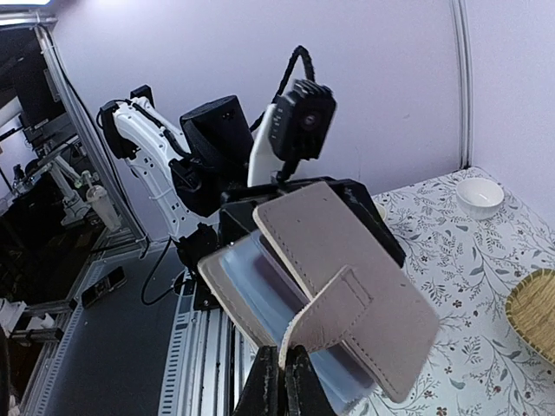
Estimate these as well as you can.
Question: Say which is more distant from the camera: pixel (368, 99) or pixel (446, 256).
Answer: pixel (368, 99)

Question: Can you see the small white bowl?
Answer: Yes

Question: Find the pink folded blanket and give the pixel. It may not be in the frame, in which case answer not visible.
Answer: not visible

